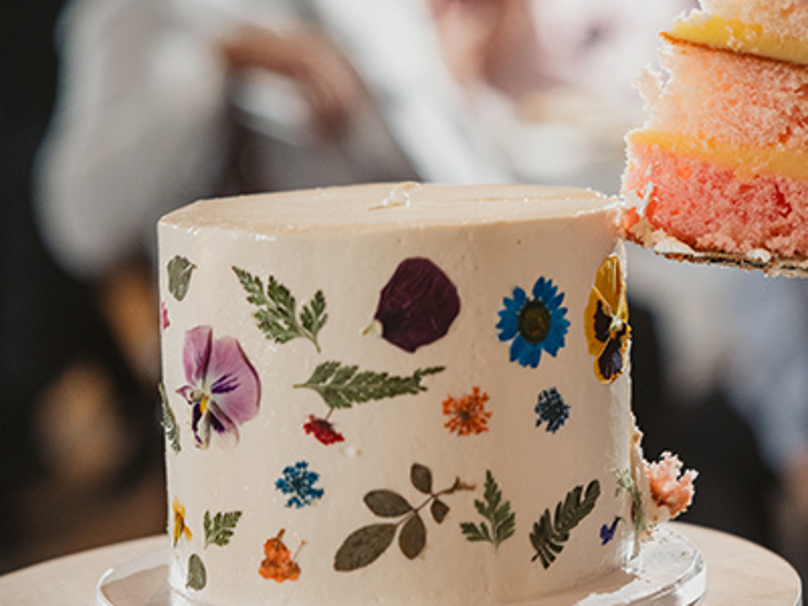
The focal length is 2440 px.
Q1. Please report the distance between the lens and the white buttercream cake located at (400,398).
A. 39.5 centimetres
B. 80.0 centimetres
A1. B

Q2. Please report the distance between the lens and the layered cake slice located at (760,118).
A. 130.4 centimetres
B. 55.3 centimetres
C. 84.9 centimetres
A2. C

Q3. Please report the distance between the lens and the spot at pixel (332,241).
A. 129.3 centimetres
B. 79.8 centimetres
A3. B

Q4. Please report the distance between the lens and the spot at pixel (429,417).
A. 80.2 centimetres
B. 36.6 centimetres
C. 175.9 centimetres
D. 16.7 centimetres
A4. A

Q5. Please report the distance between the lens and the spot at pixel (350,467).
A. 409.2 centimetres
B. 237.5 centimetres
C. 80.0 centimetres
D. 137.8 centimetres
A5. C

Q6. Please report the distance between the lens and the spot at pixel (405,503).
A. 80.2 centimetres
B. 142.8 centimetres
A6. A

